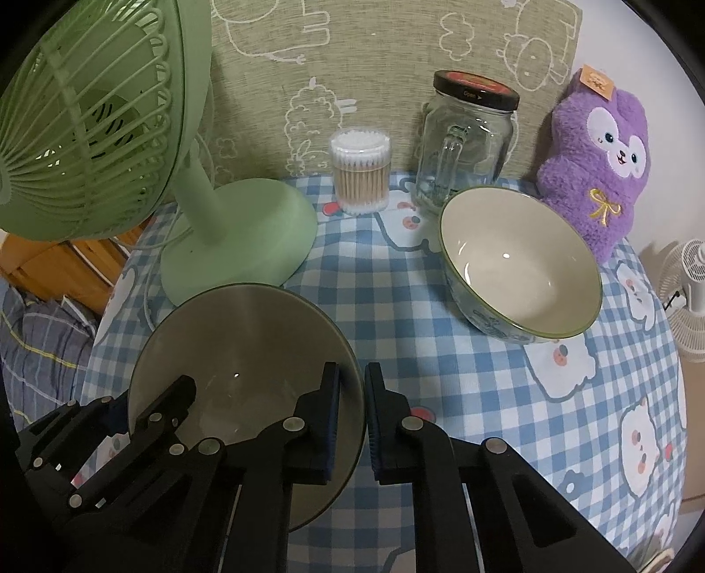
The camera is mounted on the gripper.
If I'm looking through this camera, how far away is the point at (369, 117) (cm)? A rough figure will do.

23

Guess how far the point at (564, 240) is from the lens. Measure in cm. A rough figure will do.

16

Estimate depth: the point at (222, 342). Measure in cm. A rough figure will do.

15

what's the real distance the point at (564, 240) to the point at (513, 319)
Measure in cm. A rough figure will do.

8

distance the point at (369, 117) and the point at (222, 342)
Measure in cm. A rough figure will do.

25

